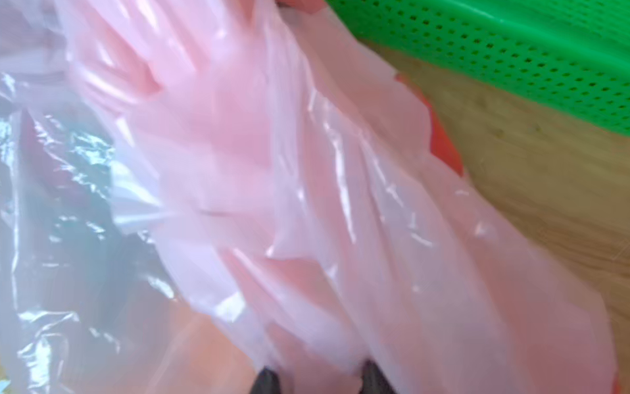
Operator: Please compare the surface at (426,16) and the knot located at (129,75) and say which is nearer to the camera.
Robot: The knot located at (129,75).
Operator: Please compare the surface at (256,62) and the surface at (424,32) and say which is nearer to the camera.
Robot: The surface at (256,62).
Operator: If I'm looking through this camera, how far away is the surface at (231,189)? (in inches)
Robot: 3.6 in.
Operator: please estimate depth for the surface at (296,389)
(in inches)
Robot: 3.8 in.
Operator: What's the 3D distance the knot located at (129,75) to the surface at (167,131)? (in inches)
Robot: 0.5 in.
